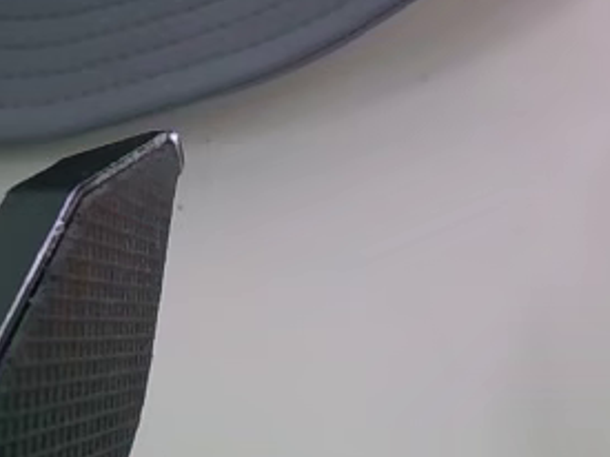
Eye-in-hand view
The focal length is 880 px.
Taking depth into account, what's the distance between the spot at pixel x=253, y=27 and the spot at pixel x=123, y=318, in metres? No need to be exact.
Roughly 0.11m.
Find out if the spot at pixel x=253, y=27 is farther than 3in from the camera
Yes.
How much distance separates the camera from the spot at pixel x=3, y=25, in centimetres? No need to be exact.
Roughly 19cm.
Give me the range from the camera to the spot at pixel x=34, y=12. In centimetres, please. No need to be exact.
Roughly 19cm.
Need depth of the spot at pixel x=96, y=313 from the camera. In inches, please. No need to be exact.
Roughly 3in.
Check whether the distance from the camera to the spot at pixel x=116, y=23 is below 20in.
Yes.
